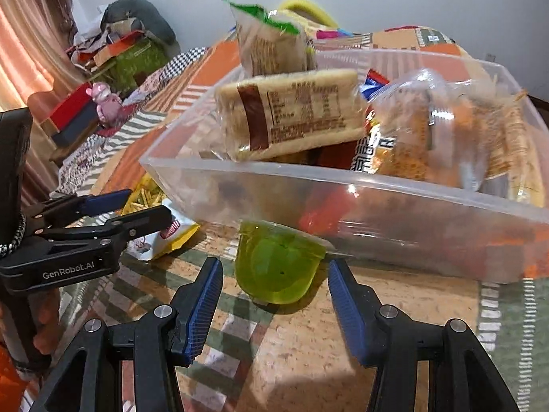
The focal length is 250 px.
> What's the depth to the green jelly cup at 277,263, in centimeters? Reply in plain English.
From where the picture was taken, the green jelly cup at 277,263 is about 12.0 cm away.
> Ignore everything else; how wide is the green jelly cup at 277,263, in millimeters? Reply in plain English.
In reality, the green jelly cup at 277,263 is 43 mm wide.
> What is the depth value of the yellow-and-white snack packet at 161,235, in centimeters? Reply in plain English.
Along the camera's viewing axis, the yellow-and-white snack packet at 161,235 is 17.6 cm out.
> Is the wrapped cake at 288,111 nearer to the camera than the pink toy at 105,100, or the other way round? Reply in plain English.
In the comparison between the pink toy at 105,100 and the wrapped cake at 288,111, the closer to the camera is the wrapped cake.
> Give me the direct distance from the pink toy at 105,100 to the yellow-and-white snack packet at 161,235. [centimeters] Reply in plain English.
The pink toy at 105,100 and the yellow-and-white snack packet at 161,235 are 100.7 cm apart.
